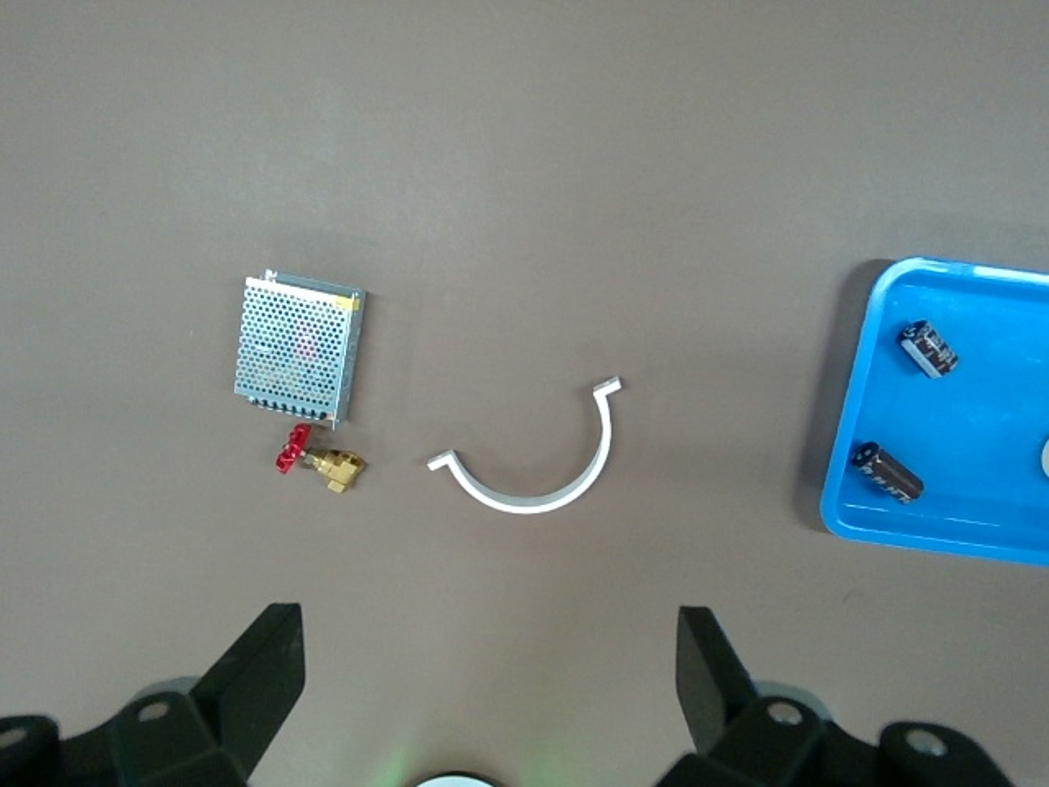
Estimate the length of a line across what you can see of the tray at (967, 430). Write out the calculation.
Physical size ≈ 26.3 cm
Opposite edges: (932, 550), (970, 264)
Apparent size = √((970 - 932)² + (550 - 264)²) = 289 px
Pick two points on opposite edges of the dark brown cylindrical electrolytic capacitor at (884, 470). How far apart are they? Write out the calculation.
Physical size ≈ 6.8 cm
Opposite edges: (857, 448), (917, 497)
Apparent size = √((917 - 857)² + (497 - 448)²) = 77 px
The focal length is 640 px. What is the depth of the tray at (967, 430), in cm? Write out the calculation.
Distance from the camera = focal length × physical size / apparent size = 640 × 26.3 / 289 = 58.2 cm
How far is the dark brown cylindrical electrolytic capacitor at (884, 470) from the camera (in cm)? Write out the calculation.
Distance from the camera = focal length × physical size / apparent size = 640 × 6.8 / 77 = 56.5 cm
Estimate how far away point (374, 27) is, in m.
0.551
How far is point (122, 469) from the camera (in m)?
0.649
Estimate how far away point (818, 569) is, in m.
0.636
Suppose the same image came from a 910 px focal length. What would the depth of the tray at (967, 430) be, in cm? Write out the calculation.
Distance from the camera = focal length × physical size / apparent size = 910 × 26.3 / 289 = 82.8 cm
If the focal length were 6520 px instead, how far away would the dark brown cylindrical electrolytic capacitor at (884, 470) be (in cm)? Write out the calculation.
Distance from the camera = focal length × physical size / apparent size = 6520 × 6.8 / 77 = 575.8 cm
